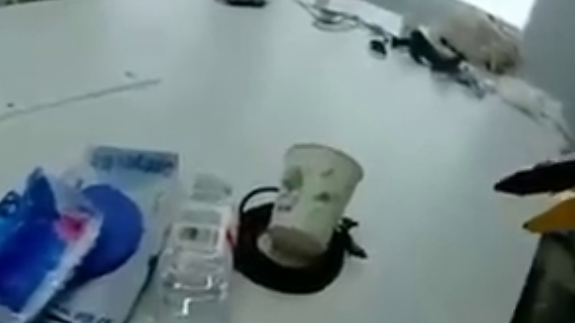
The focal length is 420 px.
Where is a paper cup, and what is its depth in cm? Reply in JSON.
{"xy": [320, 173], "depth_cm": 35.1}
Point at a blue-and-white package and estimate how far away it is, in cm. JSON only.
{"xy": [6, 266], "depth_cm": 24.5}
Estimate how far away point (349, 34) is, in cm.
113.4
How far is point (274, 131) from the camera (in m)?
0.56
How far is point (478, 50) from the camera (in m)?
1.29
